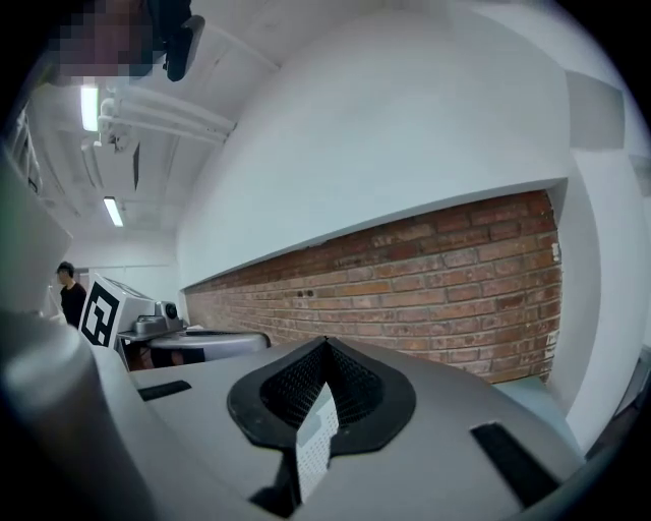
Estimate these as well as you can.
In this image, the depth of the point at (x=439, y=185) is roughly 33cm.
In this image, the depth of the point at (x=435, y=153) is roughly 33cm.
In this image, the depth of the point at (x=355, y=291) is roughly 62cm.
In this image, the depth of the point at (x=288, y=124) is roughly 64cm.
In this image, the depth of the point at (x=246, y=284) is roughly 109cm.
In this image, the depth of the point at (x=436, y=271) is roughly 46cm.
